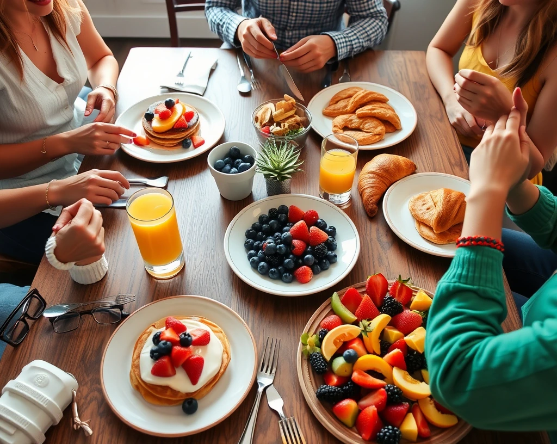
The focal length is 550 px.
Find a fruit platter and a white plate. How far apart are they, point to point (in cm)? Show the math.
Fruit platter: at (373, 367), depth ≈ 82.2 cm
White plate: at (174, 414), depth ≈ 80.9 cm
Gap across the image ≈ 30.1 cm
Depth gap = 82.2 - 80.9 = 1.3 cm
Distance = √(gap across the image² + depth gap²) = √(30.1² + 1.3²) = 30.1 cm
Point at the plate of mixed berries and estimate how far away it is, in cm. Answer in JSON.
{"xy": [291, 244], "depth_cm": 97.4}
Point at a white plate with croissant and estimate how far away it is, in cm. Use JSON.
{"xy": [363, 114], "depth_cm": 125.5}
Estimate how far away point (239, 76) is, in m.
1.443
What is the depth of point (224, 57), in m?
1.507
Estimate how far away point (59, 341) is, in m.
0.883
